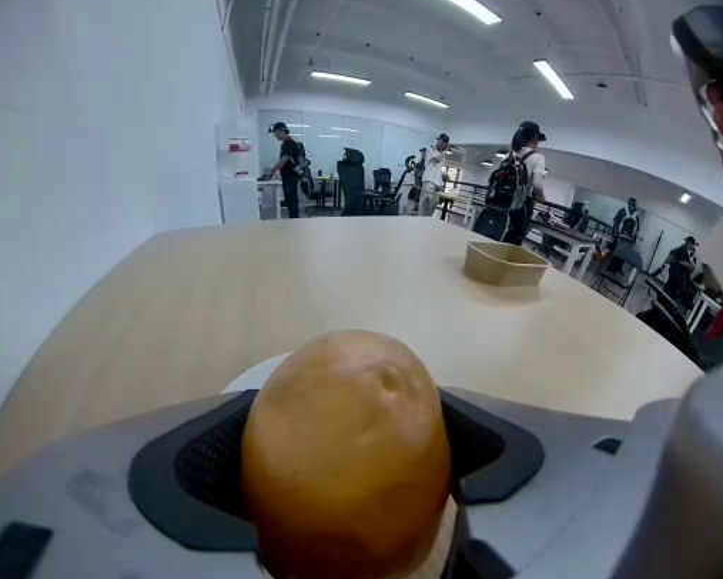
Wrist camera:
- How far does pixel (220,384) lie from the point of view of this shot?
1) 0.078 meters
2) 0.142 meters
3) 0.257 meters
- 2)
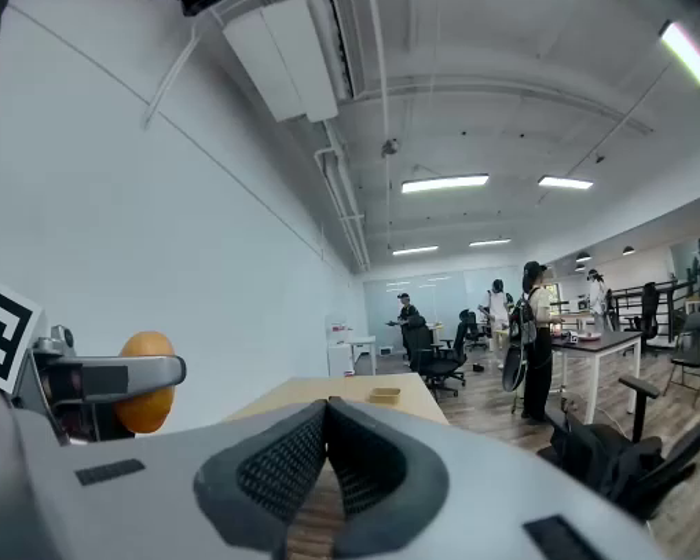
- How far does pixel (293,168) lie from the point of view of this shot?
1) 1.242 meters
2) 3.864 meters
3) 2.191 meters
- 3)
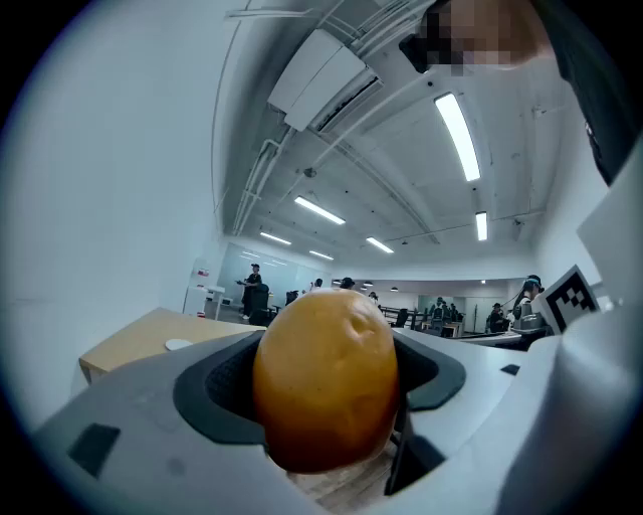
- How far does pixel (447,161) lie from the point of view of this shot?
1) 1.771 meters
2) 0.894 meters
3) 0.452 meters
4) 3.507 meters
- 1)
